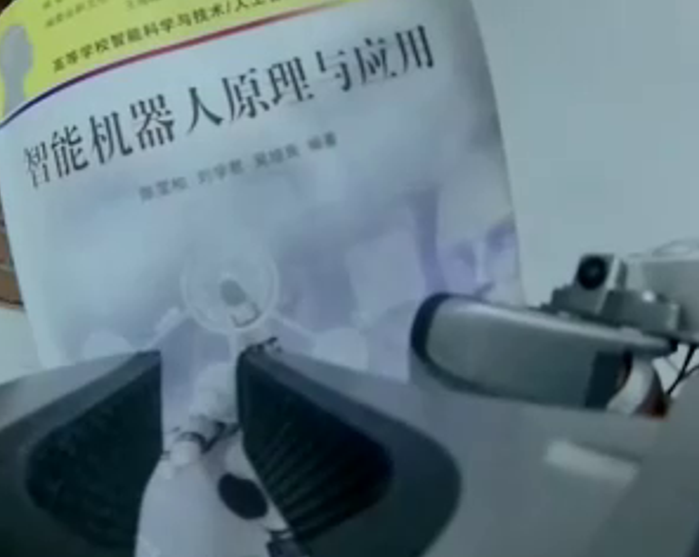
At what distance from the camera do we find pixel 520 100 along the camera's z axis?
75.1 cm

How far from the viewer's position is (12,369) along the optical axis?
13.75 inches

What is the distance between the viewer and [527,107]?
74.5 centimetres

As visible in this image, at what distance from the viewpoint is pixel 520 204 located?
0.735 m

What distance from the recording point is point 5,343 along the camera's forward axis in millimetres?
352

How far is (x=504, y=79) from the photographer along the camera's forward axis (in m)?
0.769

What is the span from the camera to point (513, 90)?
75.9 centimetres
